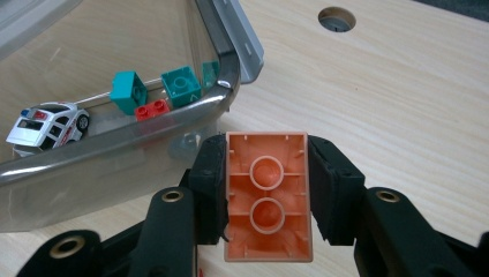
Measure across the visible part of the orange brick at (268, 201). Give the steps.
Physical size ~ 4.4 cm
Endpoints: (268, 133), (268, 261)
Apparent size = 261 - 133 = 128 px
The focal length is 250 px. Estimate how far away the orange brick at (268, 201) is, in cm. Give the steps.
Distance from the camera = focal length * physical size / apparent size = 250 * 4.4 / 128 = 8.6 cm
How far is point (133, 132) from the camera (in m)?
0.11
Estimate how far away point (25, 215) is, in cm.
17.5
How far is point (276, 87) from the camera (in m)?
0.28
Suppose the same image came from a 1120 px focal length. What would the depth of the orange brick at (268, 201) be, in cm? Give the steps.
Distance from the camera = focal length * physical size / apparent size = 1120 * 4.4 / 128 = 38.5 cm
